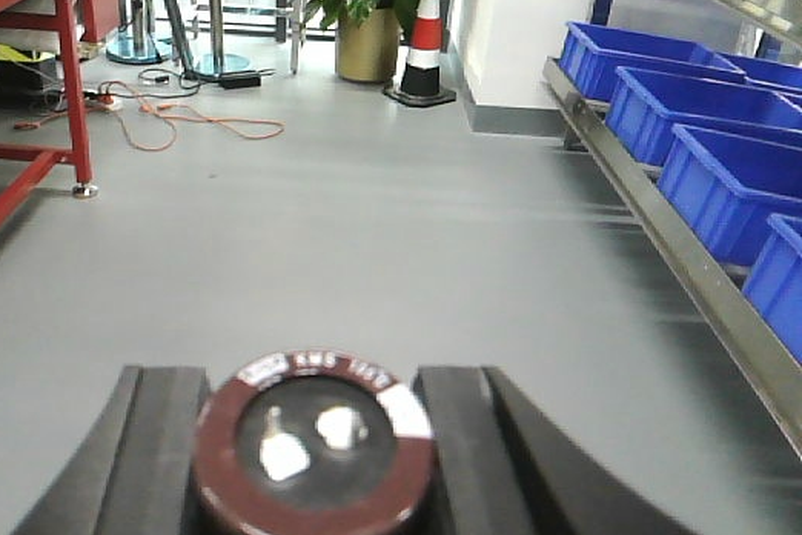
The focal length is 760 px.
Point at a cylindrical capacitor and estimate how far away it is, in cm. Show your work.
Position in the image: (315, 443)
Edges: (195, 479), (429, 479)
Apparent span = 429 - 195 = 234 px
True span ≈ 2.8 cm
Depth = focal length × true span / apparent span = 760 × 2.8 / 234 = 9.1 cm
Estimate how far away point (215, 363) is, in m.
1.71
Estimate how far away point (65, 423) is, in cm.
154.0
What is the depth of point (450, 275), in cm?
205.0
